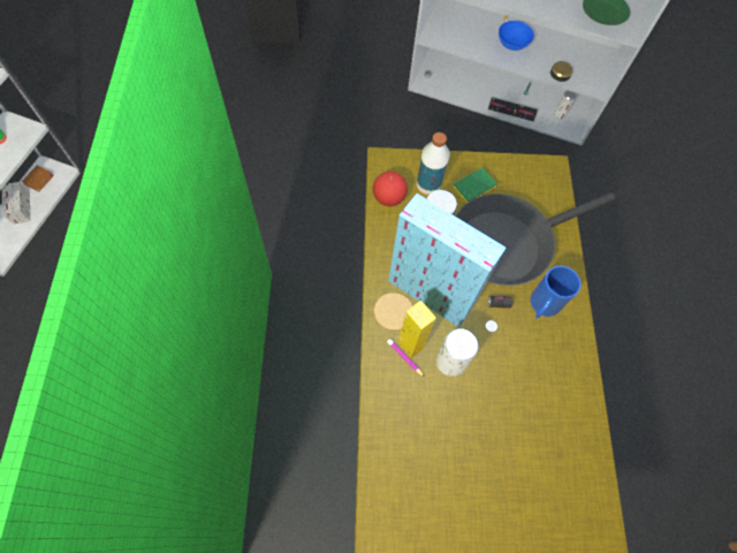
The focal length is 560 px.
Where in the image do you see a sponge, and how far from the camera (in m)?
[473, 186], 1.358 m

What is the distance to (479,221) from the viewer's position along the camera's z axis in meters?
1.344

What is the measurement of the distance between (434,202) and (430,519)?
639mm

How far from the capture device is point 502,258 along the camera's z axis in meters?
1.304

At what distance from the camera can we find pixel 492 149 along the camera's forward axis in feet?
8.080

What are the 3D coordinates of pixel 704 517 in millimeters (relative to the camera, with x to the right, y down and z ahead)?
(1113, 800, 1856)

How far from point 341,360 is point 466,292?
1.036 meters

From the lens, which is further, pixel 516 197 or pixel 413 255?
pixel 516 197

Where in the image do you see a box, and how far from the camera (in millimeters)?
[416,328], 1049 millimeters

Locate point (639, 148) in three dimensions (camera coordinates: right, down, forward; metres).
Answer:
(1.209, -0.573, 2.496)

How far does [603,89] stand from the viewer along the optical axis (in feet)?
7.411

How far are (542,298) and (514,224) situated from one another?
227mm

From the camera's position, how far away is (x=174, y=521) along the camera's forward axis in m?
1.059

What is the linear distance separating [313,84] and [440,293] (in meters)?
1.742

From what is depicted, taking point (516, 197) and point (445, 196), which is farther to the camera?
point (516, 197)

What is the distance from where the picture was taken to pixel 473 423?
1.146m

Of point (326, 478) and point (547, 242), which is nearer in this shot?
point (547, 242)

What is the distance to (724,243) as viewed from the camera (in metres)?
2.304

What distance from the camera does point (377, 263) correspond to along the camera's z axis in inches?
50.84

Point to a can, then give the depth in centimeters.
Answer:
(456,353), 108.0 centimeters
